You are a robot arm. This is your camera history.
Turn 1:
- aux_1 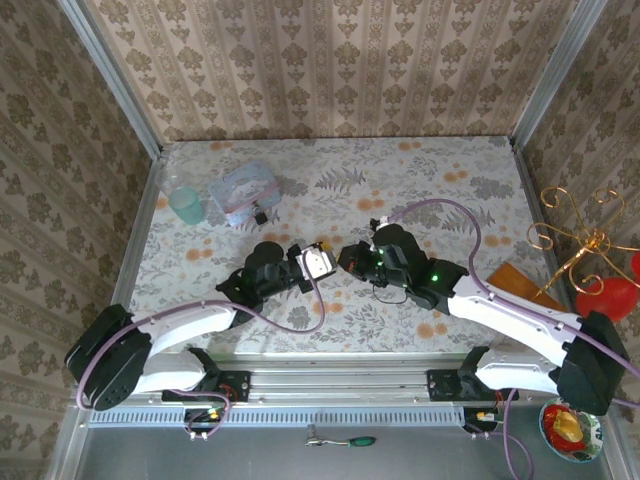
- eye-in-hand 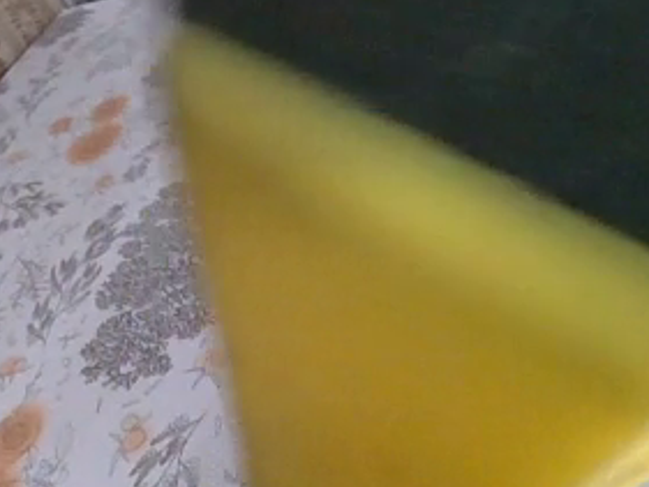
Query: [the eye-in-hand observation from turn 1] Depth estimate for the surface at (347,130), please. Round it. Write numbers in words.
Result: four centimetres
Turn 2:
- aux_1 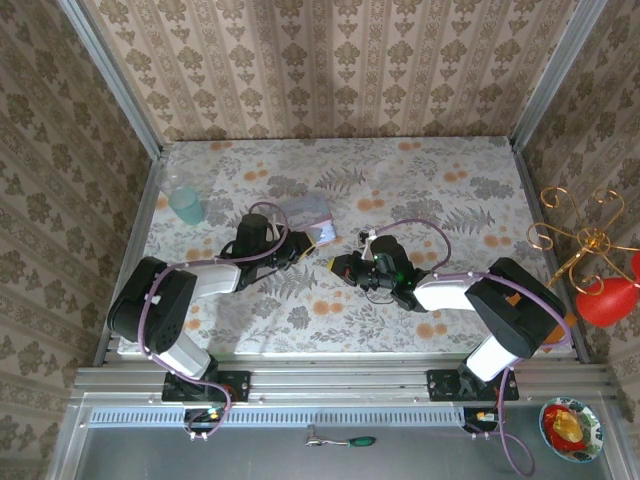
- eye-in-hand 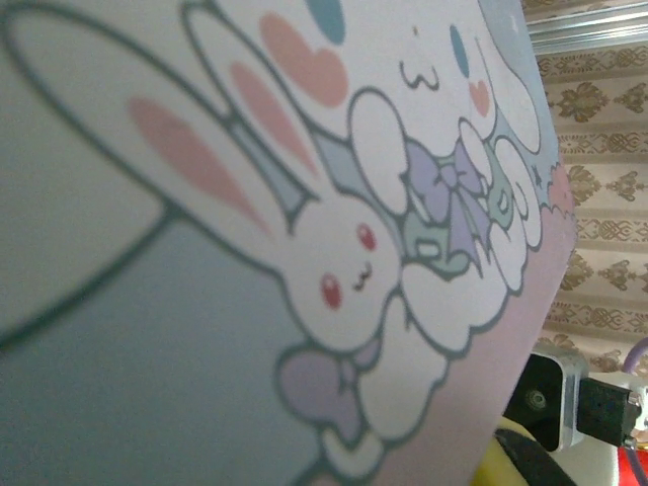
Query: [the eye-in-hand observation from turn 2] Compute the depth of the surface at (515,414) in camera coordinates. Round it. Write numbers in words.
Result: eighteen centimetres
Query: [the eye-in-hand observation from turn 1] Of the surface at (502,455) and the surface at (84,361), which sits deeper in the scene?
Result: the surface at (84,361)
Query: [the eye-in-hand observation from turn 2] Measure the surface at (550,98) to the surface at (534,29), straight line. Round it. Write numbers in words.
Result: twelve centimetres
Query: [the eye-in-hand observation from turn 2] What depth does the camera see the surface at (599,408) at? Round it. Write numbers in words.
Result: sixteen centimetres
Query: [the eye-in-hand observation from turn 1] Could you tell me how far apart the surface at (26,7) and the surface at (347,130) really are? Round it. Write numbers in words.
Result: eighty-one centimetres
